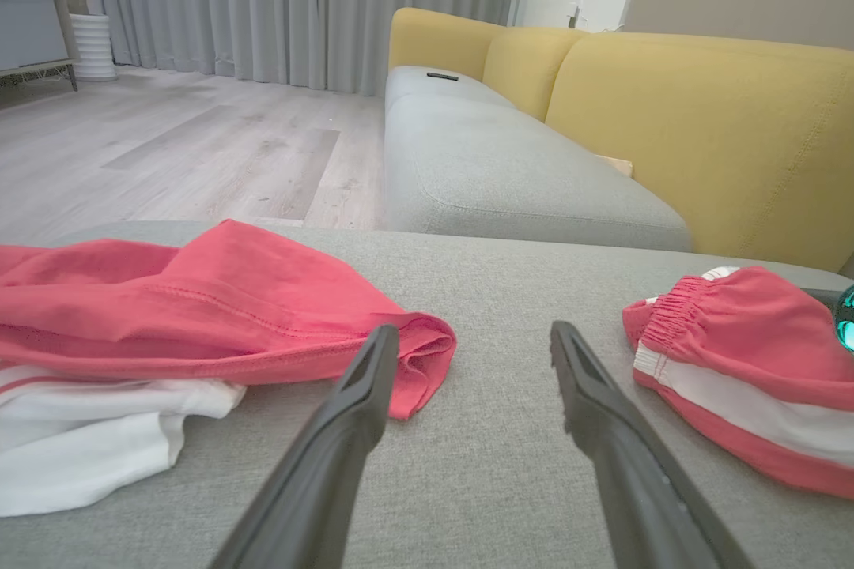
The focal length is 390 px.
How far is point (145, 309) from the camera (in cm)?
16.5
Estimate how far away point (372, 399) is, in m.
0.079
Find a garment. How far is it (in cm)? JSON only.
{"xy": [739, 340], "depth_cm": 21.4}
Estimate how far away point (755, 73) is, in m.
0.700
